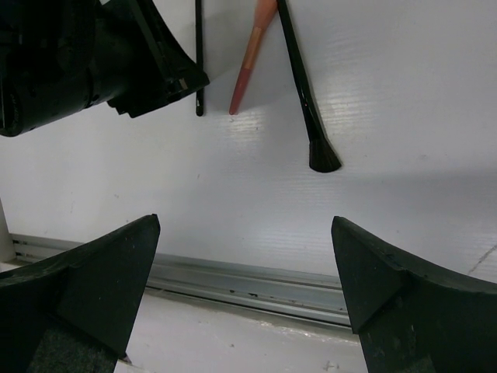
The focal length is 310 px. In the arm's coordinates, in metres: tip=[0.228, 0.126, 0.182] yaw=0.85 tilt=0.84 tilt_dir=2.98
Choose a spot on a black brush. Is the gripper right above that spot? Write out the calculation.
Black brush: at (323, 159)
Going straight down, the gripper lands at: (338, 176)
Gap right in the image ≈ -0.012 m
Gap up in the image ≈ 0.016 m
Image right, in the arm's axes = (cos(yaw), sin(yaw)) = (cos(0.85), sin(0.85)) = (0.660, 0.751)
Image up, in the arm's axes = (-sin(yaw), cos(yaw)) = (-0.751, 0.660)
Move = gap right × image right + gap up × image up = -0.012 × (0.660, 0.751) + 0.016 × (-0.751, 0.660) = (-0.020, 0.002) m
New position = tip + move = (0.228, 0.126) + (-0.020, 0.002) = (0.208, 0.128) m
Length of the move = √((-0.020)² + 0.002²) = 0.02010 m
Lined up (within 0.02 m)? 0.02010 ≥ 0.02, so no
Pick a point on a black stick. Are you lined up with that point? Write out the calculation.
Black stick: at (199, 12)
Going straight down, the gripper lands at: (338, 176)
Gap right in the image ≈ -0.156 m
Gap up in the image ≈ 0.168 m
Image right, in the arm's axes = (cos(yaw), sin(yaw)) = (cos(0.85), sin(0.85)) = (0.660, 0.751)
Image up, in the arm's axes = (-sin(yaw), cos(yaw)) = (-0.751, 0.660)
Move = gap right × image right + gap up × image up = -0.156 × (0.660, 0.751) + 0.168 × (-0.751, 0.660) = (-0.229, -0.006) m
New position = tip + move = (0.228, 0.126) + (-0.229, -0.006) = (-0.001, 0.120) m
Length of the move = √((-0.229)² + (-0.006)²) = 0.229 m
Lined up (within 0.02 m)? 0.229 ≥ 0.02, so no
